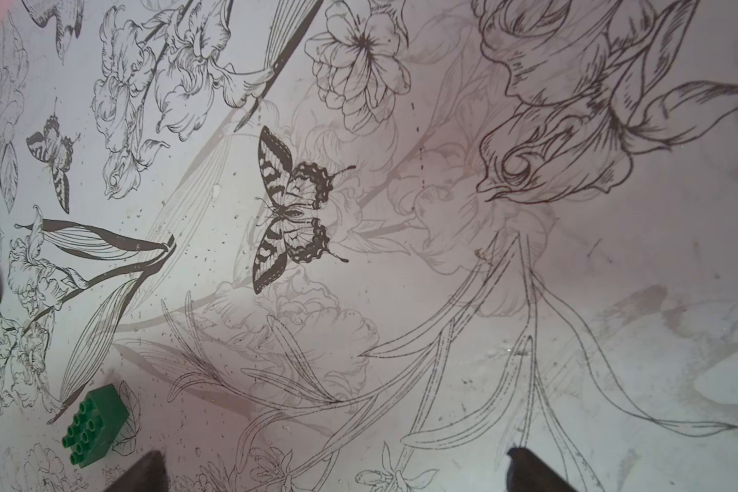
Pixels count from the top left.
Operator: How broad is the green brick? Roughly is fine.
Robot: Approx. 37 mm.
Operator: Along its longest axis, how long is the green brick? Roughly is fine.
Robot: Approx. 69 mm.
